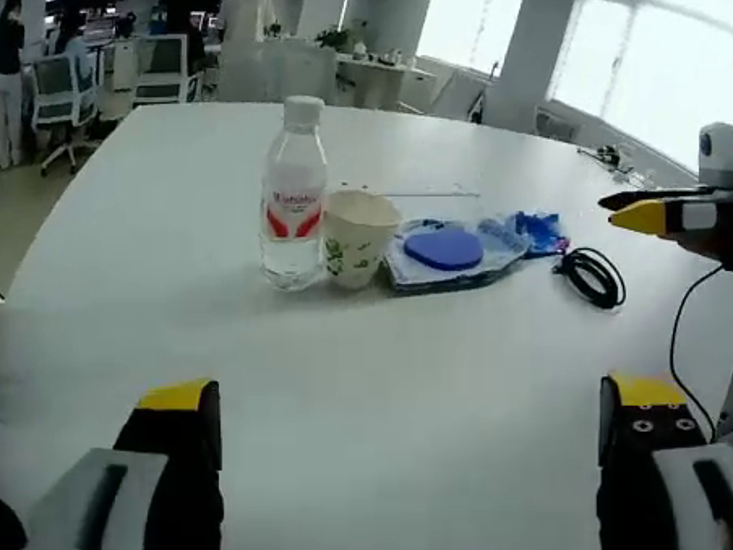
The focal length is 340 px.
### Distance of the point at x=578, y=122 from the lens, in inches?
I'd estimate 85.3 in.

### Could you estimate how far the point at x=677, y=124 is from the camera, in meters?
Close to 1.436 m.

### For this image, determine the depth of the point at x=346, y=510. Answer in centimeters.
It's about 17.8 cm away.

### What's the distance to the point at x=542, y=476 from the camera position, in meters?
It's roughly 0.203 m from the lens.

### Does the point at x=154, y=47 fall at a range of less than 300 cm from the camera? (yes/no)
Yes.

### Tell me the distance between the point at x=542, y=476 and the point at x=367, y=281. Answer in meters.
Just about 0.241 m.

